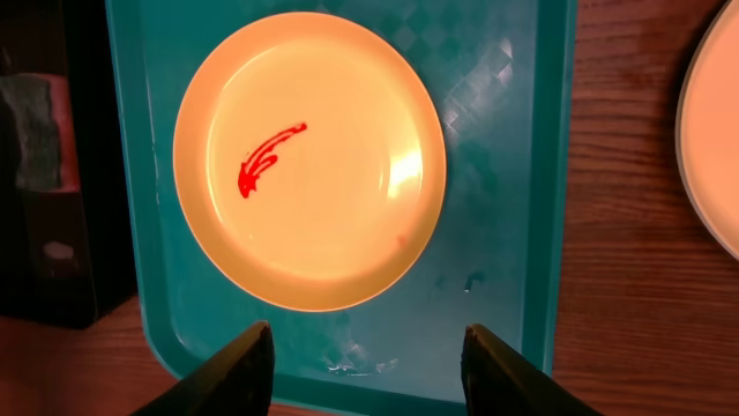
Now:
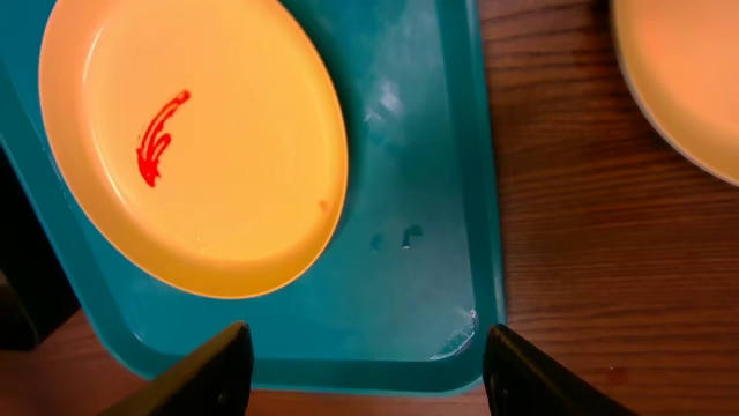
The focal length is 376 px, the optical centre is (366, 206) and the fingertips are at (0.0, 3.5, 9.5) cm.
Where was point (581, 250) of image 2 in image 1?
[622, 317]
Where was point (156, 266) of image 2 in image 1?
[229, 268]
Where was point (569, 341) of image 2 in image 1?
[601, 403]
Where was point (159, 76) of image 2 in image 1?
[284, 108]
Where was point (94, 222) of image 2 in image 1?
[187, 219]
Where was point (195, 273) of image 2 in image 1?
[262, 281]
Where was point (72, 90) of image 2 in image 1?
[205, 106]
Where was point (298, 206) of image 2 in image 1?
[375, 236]
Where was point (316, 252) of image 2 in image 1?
[388, 283]
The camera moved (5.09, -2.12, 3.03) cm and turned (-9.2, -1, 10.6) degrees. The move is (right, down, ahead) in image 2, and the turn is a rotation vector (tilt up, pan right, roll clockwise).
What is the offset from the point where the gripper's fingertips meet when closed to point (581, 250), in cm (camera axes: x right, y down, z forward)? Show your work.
In image 1: (622, 317)
Lens distortion: small
Without the rotation = (622, 317) rotated by (9.2, 1, -10.6) degrees = (636, 207)
Shift in x = 636 - 581 = 55 px
Pixels from centre = 636 - 366 = 270 px
Depth = (focal length · move right - pixels from centre · move ahead) / shift = (376 · 5.09 - 270 · 3.03) / 55 = (1913.84 - 818.1) / 55 = 1095.74 / 55 = 19.9 cm
Right of the camera = (x - centre x) · depth / focal length = (581 - 366) · 19.9 / 376 = 11.4 cm
Down from the camera = (y - centre y) · depth / focal length = (250 - 206) · 19.9 / 376 = 2.3 cm
Offset = (right, down, depth) - fingertips = (11.4, 2.3, 19.9) - (0.0, 3.5, 9.5) = (11.4, -1.2, 10.4) cm
If I closed now, would that point be between the fingertips? no
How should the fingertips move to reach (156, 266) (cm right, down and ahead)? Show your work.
In image 1: (229, 268)
Lens distortion: small
Without the rotation = (229, 268) rotated by (9.2, 1, -10.6) degrees = (247, 230)
Shift in x = 247 - 156 = 91 px
Pixels from centre = 247 - 366 = -119 px
Depth = (focal length · move right - pixels from centre · move ahead) / shift = (376 · 5.09 - (-119) · 3.03) / 91 = (1913.84 - (-360.57)) / 91 = 2274.41 / 91 = 25.0 cm
Right of the camera = (x - centre x) · depth / focal length = (156 - 366) · 25.0 / 376 = -14.0 cm
Down from the camera = (y - centre y) · depth / focal length = (266 - 206) · 25.0 / 376 = 4.0 cm
Offset = (right, down, depth) - fingertips = (-14.0, 4.0, 25.0) - (0.0, 3.5, 9.5) = (-14.0, 0.5, 15.5) cm
If I closed now, would that point be between the fingertips? no
